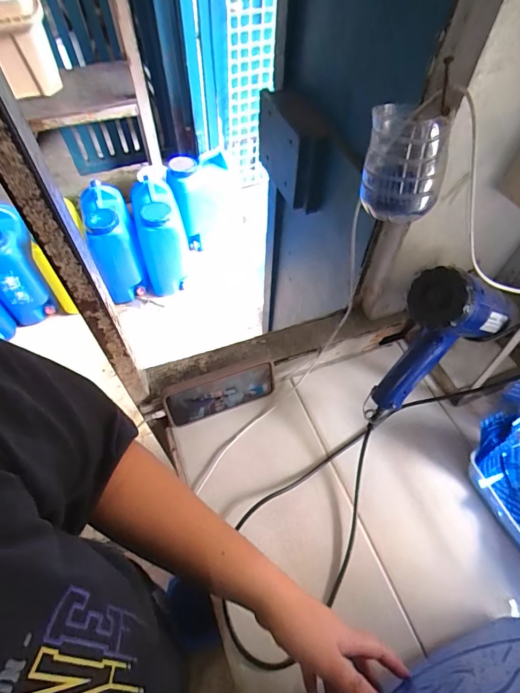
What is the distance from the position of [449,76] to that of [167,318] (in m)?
1.617

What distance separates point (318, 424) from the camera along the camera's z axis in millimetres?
589

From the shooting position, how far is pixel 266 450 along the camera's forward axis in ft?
1.848

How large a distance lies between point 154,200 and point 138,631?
1.542 m

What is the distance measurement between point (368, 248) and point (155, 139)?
53.33 inches

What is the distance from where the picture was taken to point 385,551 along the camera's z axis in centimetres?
50.0

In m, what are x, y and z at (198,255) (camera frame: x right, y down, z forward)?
(-0.312, -0.462, 1.991)

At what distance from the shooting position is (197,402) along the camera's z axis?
0.556 meters

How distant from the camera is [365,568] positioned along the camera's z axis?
492mm

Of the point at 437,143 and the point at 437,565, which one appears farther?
the point at 437,565

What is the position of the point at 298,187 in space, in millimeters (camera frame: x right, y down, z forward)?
(60, -248, 611)

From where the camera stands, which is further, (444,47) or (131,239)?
(131,239)

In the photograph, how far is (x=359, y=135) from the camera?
1.728 feet

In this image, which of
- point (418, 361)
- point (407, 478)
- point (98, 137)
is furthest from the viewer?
point (98, 137)

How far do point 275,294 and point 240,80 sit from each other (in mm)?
1137

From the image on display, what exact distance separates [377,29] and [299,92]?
20.2 cm

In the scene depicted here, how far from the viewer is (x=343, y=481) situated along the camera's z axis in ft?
1.763

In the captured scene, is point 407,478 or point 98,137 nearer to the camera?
point 407,478

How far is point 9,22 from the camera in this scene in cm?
110.2

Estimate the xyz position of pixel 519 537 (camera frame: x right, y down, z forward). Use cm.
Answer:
(32.4, 23.9, 48.8)

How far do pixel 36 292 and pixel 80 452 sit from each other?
4.696 feet

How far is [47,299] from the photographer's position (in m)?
1.556

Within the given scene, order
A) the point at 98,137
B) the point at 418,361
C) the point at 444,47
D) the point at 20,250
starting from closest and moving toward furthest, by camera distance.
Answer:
1. the point at 444,47
2. the point at 418,361
3. the point at 20,250
4. the point at 98,137
